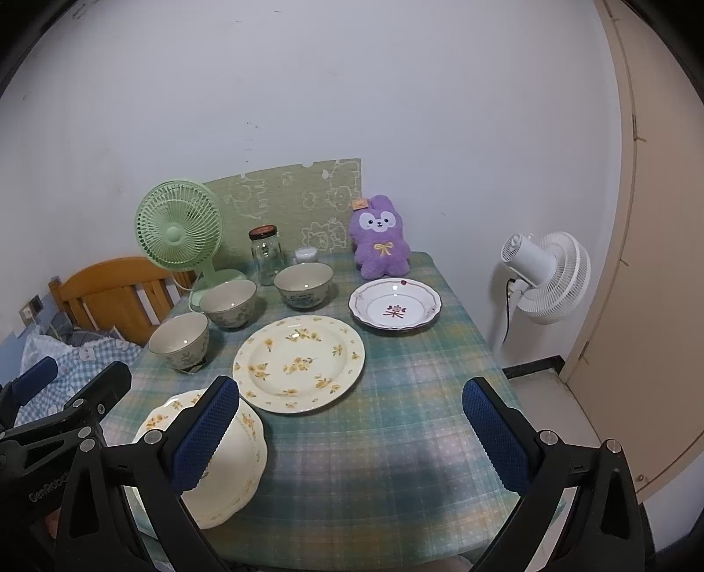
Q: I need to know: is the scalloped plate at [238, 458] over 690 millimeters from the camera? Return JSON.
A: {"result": false}
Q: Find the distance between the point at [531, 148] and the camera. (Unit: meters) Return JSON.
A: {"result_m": 0.608}
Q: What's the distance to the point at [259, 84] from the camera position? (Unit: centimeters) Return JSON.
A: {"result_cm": 50.6}
